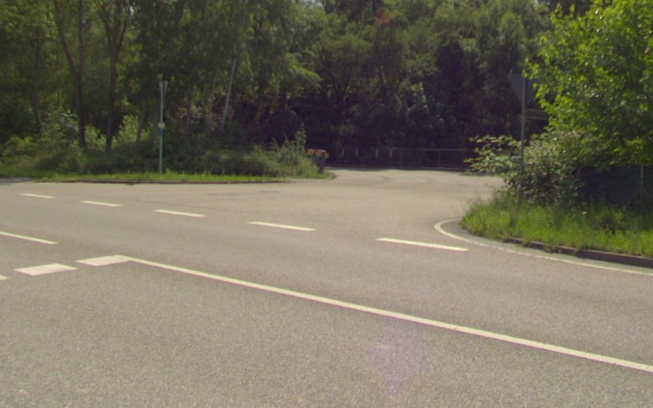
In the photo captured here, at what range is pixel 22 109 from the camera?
38.9 metres

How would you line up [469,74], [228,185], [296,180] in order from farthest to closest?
1. [469,74]
2. [296,180]
3. [228,185]

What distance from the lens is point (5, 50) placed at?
37.1 meters

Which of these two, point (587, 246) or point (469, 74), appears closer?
point (587, 246)

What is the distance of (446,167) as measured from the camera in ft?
143

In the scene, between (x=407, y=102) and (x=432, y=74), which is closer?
(x=432, y=74)

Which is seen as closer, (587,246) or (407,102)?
(587,246)

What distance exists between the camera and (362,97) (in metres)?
43.6

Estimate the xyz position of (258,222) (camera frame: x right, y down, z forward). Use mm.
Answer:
(-1238, 307, 13449)

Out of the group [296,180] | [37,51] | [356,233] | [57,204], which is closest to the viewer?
[356,233]

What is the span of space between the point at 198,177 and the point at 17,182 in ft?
19.6

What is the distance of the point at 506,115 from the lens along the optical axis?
43075 mm

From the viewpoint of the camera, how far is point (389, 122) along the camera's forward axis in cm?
4355

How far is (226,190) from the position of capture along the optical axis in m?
23.2

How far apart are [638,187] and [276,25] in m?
28.1

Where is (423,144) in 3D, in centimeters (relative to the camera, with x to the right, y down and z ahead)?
(576, -344, 4275)

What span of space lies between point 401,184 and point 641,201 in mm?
18424

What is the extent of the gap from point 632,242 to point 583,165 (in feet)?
14.2

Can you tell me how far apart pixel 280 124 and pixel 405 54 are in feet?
30.0

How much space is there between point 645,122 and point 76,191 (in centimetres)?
1551

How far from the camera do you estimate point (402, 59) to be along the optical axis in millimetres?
44716

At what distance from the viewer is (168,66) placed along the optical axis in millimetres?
31417

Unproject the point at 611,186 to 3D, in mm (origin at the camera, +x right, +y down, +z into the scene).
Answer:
(5105, -303, 12857)
